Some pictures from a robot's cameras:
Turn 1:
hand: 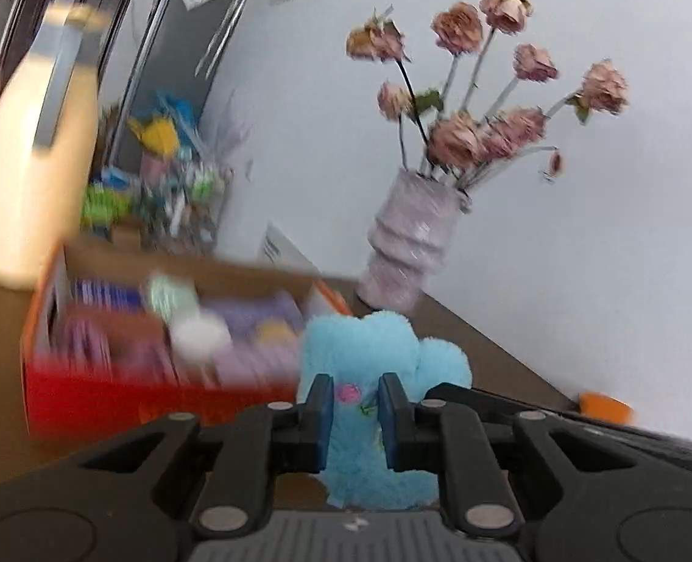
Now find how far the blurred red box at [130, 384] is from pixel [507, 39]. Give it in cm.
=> Roughly 99.9 cm
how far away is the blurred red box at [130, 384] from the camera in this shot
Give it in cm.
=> Roughly 28.0 cm
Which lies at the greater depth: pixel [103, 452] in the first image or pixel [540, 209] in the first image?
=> Pixel [540, 209] in the first image
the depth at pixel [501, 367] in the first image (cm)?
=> Roughly 73.3 cm
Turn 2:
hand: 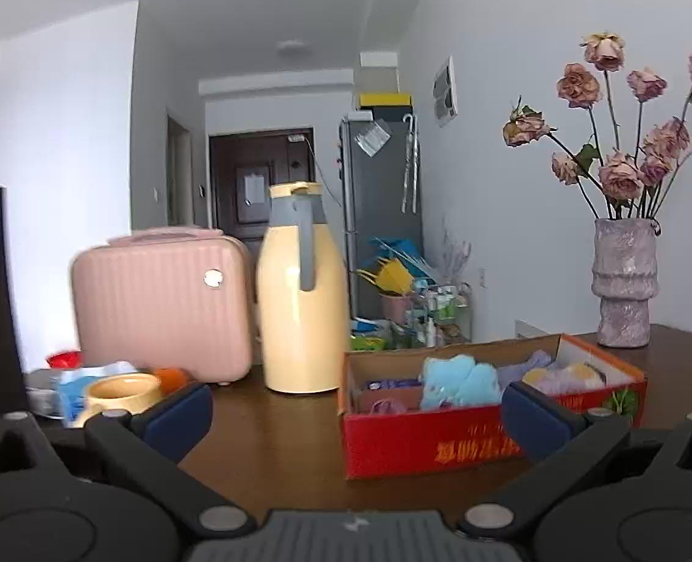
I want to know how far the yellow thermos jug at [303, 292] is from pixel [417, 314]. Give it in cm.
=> Roughly 193.5 cm
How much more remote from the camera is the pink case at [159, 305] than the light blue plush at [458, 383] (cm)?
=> Roughly 19.2 cm
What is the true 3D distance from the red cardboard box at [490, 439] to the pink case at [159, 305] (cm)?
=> Roughly 51.6 cm
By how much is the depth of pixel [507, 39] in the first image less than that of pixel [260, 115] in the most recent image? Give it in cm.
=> 391.9 cm
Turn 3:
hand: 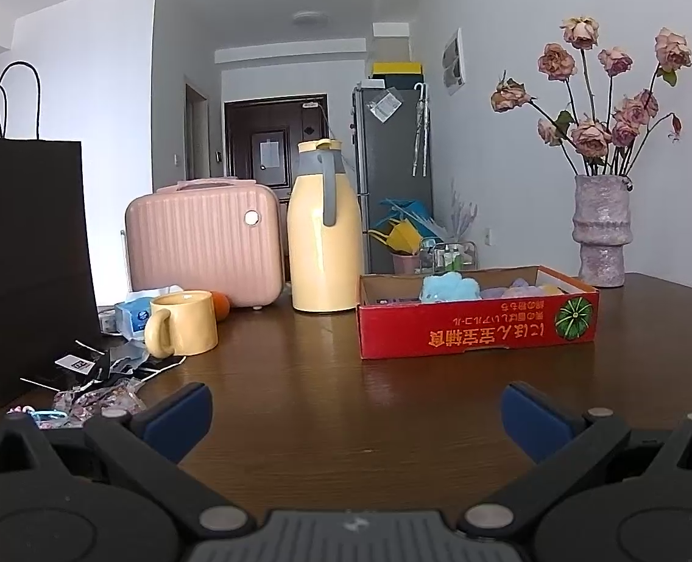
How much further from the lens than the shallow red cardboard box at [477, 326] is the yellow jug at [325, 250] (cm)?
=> Roughly 23.6 cm
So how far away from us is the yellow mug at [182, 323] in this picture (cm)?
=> Roughly 60.7 cm
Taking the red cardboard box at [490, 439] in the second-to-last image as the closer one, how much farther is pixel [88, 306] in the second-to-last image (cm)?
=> Roughly 24.0 cm
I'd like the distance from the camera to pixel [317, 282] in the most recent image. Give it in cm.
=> Roughly 81.4 cm
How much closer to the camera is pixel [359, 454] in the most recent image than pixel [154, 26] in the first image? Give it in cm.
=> 209.3 cm
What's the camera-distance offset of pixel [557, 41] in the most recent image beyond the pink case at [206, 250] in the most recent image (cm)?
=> Roughly 43.7 cm
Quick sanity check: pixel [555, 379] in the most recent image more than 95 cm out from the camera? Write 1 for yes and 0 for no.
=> 0
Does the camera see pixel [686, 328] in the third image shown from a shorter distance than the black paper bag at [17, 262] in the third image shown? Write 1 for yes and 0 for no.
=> 0
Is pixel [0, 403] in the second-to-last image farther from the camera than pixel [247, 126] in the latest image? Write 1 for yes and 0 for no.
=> 0
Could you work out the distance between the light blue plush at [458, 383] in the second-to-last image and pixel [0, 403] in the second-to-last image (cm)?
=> Roughly 54.6 cm
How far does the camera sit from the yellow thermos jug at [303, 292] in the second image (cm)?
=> Roughly 64.6 cm
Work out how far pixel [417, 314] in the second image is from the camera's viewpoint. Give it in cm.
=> Roughly 251.8 cm
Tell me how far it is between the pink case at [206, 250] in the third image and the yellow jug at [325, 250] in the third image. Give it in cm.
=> Roughly 22.8 cm
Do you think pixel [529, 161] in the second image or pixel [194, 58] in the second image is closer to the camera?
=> Pixel [529, 161] in the second image
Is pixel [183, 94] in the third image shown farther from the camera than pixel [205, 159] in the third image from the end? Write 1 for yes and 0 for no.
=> 1
